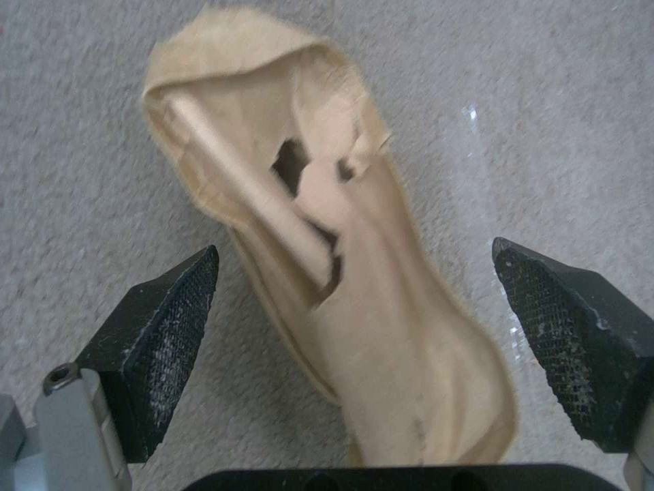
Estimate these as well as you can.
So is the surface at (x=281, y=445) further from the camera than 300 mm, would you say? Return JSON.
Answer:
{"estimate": false}
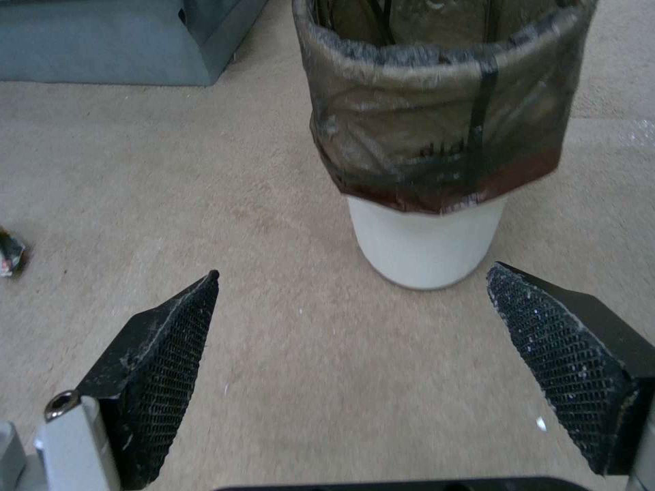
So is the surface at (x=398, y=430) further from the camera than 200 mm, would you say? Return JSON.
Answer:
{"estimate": true}
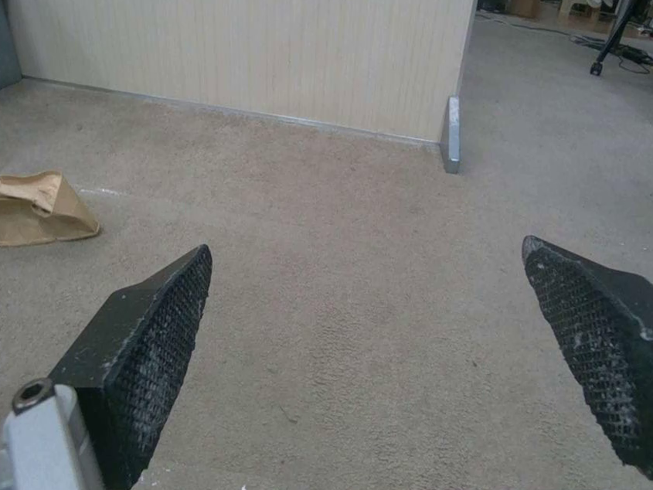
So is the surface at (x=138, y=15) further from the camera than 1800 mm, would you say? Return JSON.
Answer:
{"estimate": false}
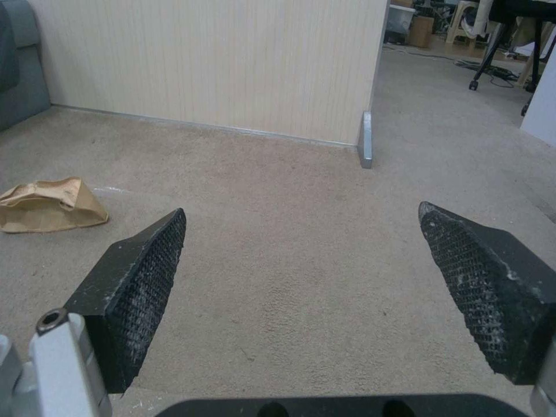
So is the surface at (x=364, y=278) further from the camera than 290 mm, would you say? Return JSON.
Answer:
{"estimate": true}
